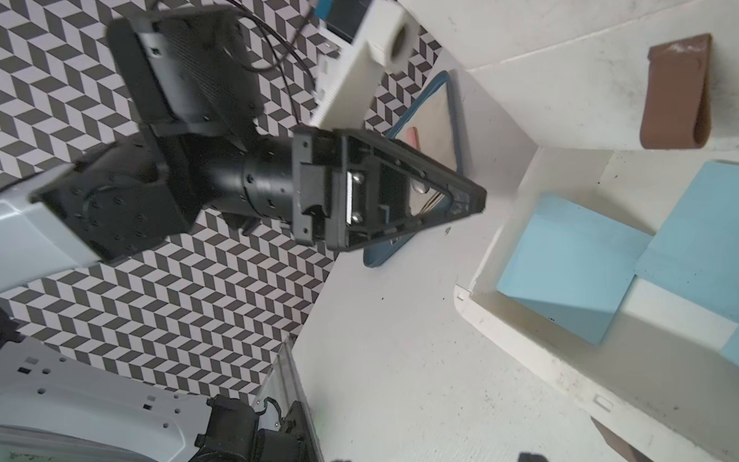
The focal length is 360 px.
Q: What's the distance to the point at (733, 320) from the camera position?
A: That's 6.3 inches.
Q: distance camera the point at (684, 192)
A: It's roughly 8.1 inches from the lens.
Q: How much farther off is the point at (183, 444) than the point at (515, 384)?
A: Something like 5.7 inches.
Q: How far off is the point at (146, 63) from whoever took this picture?
A: It's roughly 9.3 inches from the lens.
